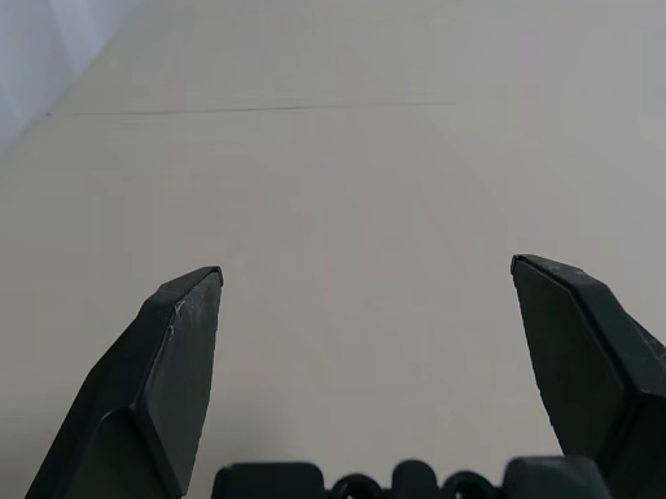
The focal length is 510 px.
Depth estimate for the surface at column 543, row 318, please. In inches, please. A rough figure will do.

Looks like 4 in.

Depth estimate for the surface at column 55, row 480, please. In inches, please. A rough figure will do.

Looks like 3 in.

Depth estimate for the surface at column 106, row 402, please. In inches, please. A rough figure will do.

Looks like 3 in.

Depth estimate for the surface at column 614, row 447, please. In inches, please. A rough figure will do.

Looks like 3 in.

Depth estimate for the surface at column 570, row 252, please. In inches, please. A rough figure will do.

Looks like 11 in.

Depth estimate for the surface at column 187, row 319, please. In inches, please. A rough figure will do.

Looks like 4 in.

